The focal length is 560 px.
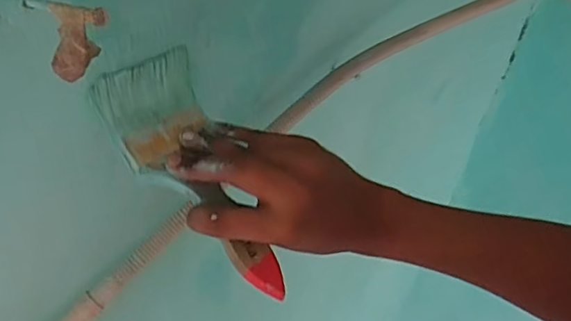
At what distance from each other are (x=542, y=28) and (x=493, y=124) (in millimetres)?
231

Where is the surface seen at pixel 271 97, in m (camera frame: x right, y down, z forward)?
(-0.013, -0.057, 0.510)

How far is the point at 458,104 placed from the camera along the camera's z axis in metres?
1.089

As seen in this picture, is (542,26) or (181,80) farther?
(542,26)

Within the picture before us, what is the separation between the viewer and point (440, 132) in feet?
3.770

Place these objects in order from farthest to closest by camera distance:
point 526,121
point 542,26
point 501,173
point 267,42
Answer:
point 501,173 > point 526,121 > point 542,26 > point 267,42

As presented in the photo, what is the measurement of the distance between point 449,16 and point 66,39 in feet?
1.404

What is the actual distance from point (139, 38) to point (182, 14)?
0.038 meters

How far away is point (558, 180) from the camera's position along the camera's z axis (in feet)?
3.563

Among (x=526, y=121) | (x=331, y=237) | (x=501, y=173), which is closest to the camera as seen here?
(x=331, y=237)

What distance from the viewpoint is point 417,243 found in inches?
15.93

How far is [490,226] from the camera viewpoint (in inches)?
16.21

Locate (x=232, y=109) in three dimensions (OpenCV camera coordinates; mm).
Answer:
(-46, -44, 480)

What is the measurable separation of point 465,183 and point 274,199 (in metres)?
0.935

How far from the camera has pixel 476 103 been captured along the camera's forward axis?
1.058 meters

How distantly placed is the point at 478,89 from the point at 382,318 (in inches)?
39.32

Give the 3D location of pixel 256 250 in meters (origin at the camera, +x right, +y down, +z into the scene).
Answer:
(-0.019, 0.059, 0.367)

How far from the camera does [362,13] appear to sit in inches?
22.57

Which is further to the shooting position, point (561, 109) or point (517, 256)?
point (561, 109)

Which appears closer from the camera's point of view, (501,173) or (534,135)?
(534,135)

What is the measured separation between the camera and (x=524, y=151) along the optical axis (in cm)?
107.9

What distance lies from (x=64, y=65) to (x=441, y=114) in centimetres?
95.2

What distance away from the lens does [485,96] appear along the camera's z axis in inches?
40.54
